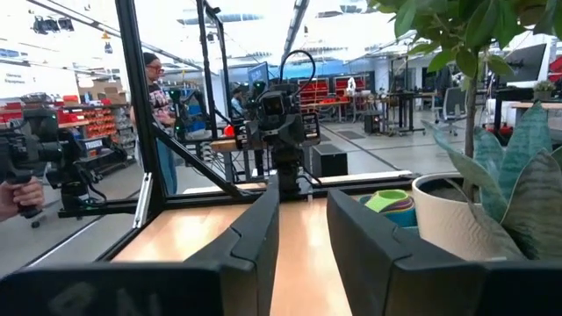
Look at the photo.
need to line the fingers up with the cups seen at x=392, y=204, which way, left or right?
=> Right
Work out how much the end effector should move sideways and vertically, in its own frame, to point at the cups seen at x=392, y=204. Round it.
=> 18 centimeters right and 19 centimeters down
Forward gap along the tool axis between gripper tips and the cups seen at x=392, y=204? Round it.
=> 33 centimeters
